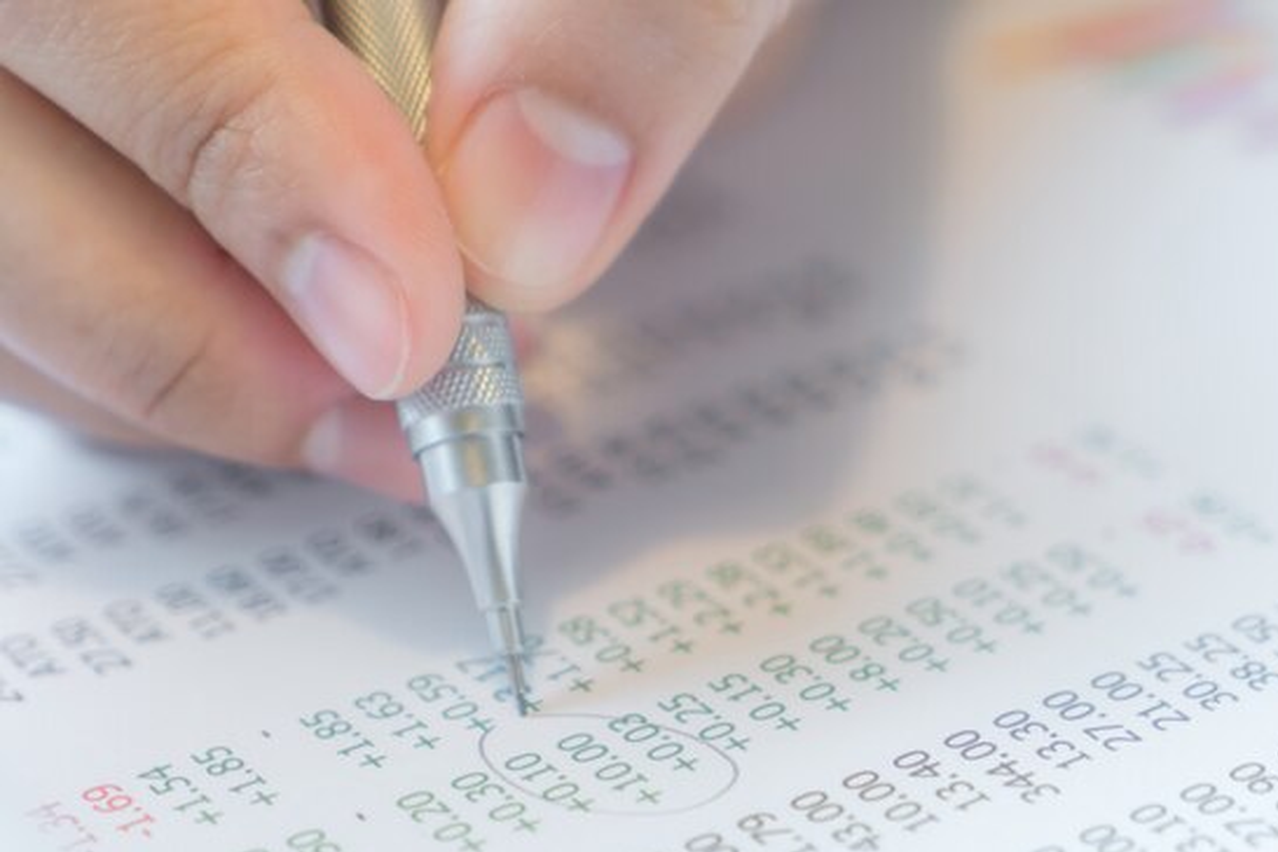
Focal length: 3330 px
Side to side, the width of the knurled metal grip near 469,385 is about 0.8 centimeters.
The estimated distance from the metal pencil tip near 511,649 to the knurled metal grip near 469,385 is 2.1 centimeters.
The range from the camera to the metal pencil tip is 25.9 centimeters.
